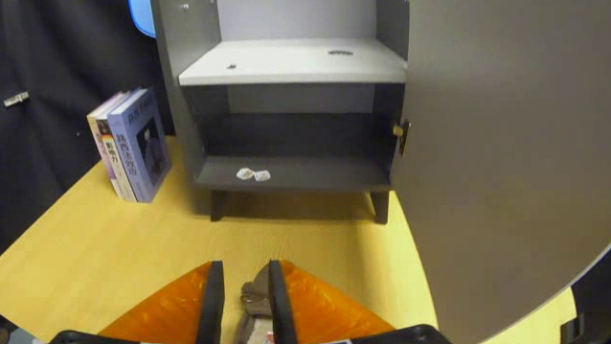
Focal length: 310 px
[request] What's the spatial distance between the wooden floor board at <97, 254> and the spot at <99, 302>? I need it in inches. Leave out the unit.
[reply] 4.9
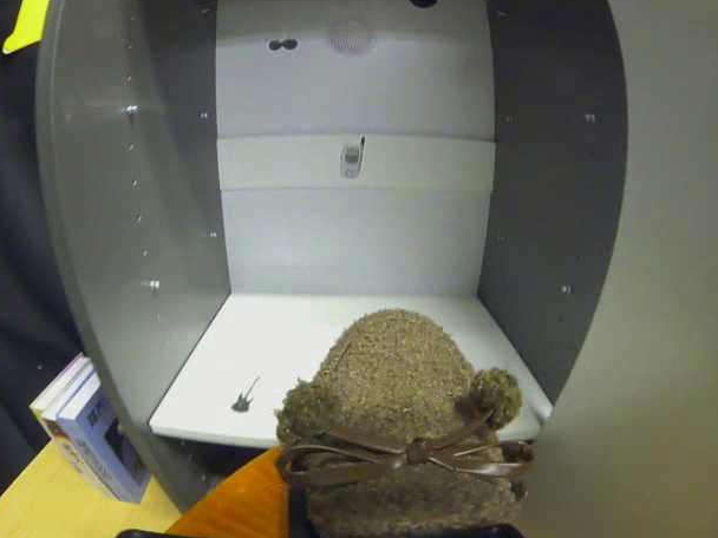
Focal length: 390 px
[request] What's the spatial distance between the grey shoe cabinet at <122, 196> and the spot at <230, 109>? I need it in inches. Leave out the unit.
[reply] 9.3
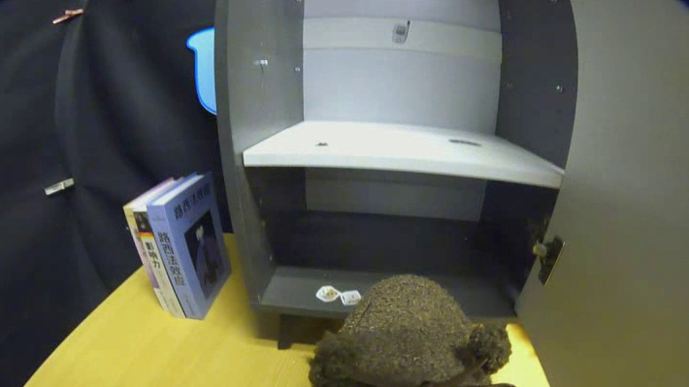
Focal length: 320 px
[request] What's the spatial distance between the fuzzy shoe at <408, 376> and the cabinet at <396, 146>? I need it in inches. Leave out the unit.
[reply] 10.7
